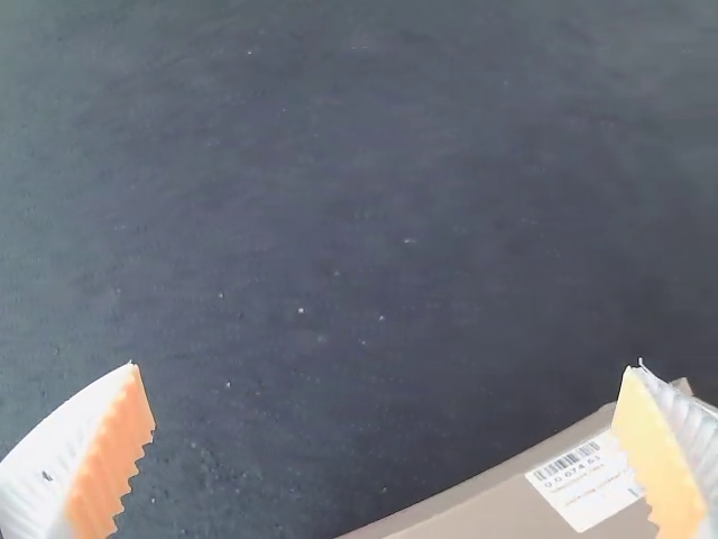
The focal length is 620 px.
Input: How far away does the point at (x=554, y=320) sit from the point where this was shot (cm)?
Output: 31.7cm
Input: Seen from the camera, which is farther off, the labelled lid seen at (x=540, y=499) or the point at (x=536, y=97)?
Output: the point at (x=536, y=97)
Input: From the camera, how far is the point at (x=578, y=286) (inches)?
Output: 12.7in
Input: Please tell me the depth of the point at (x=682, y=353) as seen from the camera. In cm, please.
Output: 31.3cm
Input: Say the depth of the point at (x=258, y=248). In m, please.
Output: 0.325m
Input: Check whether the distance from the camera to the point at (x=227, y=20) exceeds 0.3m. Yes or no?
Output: yes
